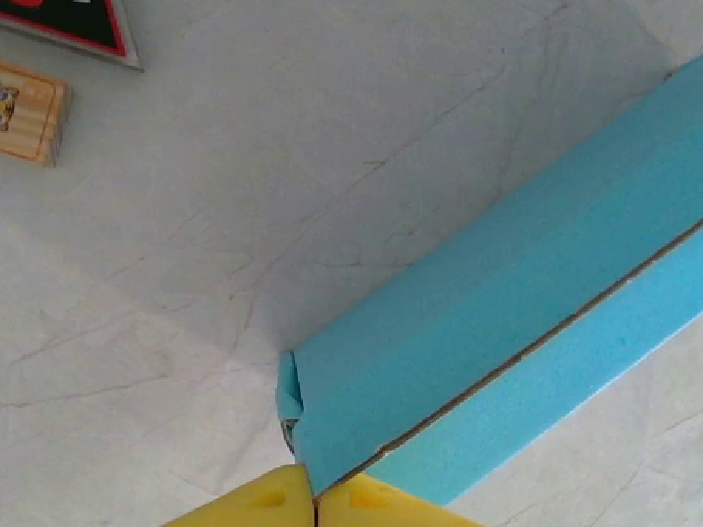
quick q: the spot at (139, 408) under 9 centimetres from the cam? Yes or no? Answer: No.
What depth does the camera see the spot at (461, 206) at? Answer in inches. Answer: About 9.6 inches from the camera.
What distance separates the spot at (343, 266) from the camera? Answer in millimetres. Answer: Close to 235 millimetres.
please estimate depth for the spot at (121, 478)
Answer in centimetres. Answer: Its depth is about 22.3 centimetres.
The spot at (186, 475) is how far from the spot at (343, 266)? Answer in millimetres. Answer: About 101 millimetres.
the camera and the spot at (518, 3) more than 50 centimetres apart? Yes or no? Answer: No.
